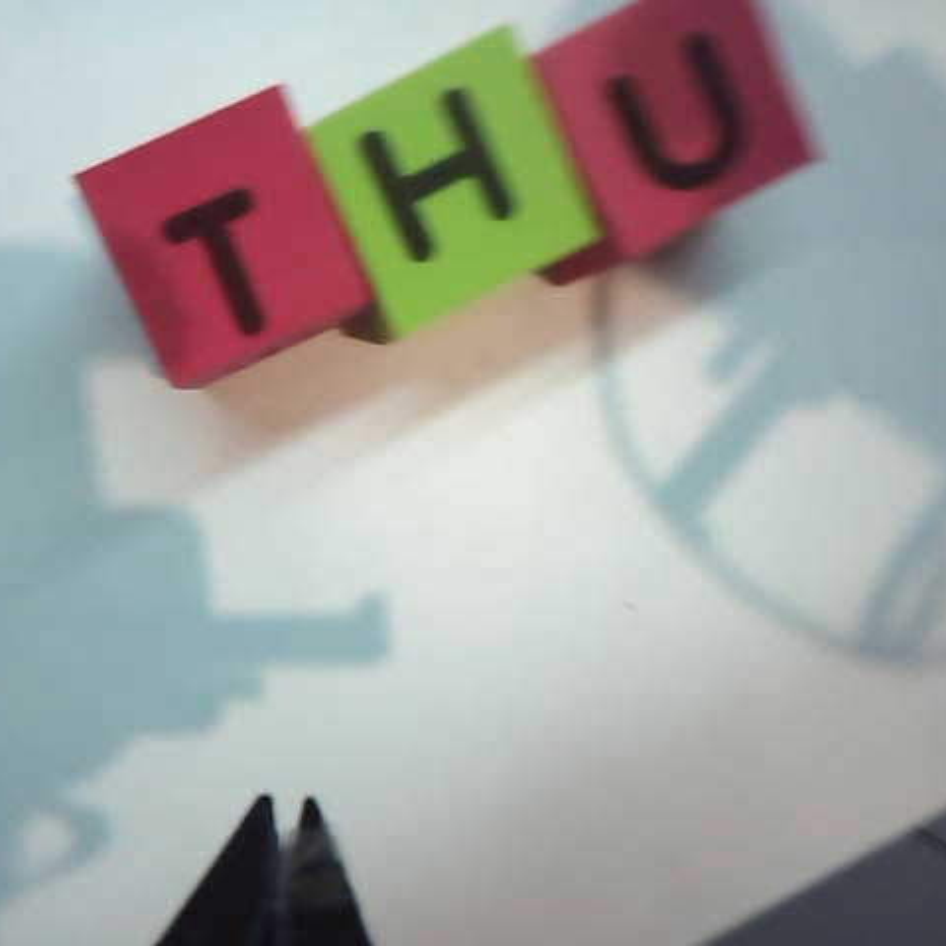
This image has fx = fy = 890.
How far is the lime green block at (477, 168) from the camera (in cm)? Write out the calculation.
Real size ≈ 5.1 cm
Opposite edges: (351, 230), (556, 130)
Size in the image = sqrt((556 - 351)^2 + (230 - 130)^2) = 228 px
Distance = focal length * real size / size in the image = 890 * 5.1 / 228 = 19.9 cm
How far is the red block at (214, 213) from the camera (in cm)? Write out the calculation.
Real size ≈ 5.1 cm
Opposite edges: (177, 131), (276, 348)
Size in the image = sqrt((276 - 177)^2 + (348 - 131)^2) = 239 px
Distance = focal length * real size / size in the image = 890 * 5.1 / 239 = 19.0 cm
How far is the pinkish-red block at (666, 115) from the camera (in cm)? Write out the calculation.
Real size ≈ 4.9 cm
Opposite edges: (574, 154), (778, 69)
Size in the image = sqrt((778 - 574)^2 + (154 - 69)^2) = 221 px
Distance = focal length * real size / size in the image = 890 * 4.9 / 221 = 19.7 cm
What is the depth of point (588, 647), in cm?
26.6
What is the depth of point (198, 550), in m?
0.257
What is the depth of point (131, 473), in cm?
25.3
